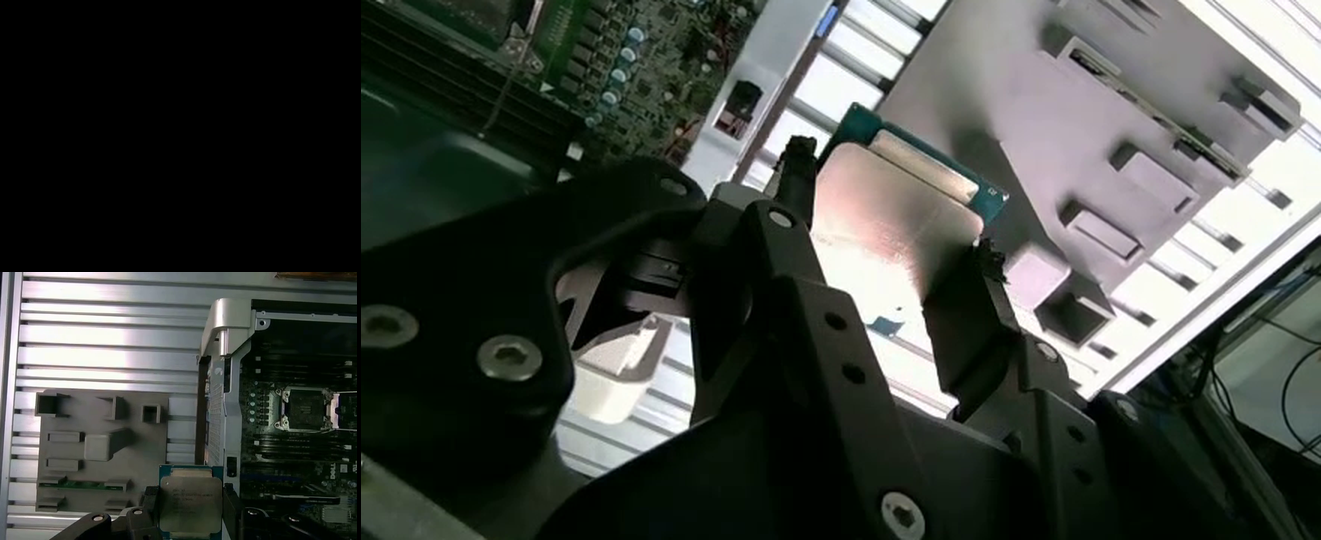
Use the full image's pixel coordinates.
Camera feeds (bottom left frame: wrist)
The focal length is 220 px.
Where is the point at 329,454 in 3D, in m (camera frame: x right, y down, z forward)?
(0.252, 0.076, 0.361)

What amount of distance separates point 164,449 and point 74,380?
0.658ft

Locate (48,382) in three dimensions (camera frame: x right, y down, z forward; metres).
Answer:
(-0.230, -0.045, 0.391)

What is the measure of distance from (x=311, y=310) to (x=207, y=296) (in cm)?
21.8

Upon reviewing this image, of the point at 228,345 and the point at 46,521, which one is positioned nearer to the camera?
the point at 228,345

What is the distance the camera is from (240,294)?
15.58 inches

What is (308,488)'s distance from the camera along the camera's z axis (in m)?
0.32

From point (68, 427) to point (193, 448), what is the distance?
219mm

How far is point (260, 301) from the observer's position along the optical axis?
219 mm

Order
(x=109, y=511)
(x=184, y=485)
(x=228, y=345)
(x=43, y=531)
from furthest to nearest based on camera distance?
(x=43, y=531)
(x=109, y=511)
(x=228, y=345)
(x=184, y=485)

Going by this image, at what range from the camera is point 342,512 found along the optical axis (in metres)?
0.36

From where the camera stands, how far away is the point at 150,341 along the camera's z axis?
1.288 ft

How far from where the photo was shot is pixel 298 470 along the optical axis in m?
0.36

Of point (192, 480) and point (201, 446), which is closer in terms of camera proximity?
point (192, 480)

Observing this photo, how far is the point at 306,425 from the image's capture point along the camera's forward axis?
364 millimetres

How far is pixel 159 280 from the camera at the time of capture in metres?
0.40

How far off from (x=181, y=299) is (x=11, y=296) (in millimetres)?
307
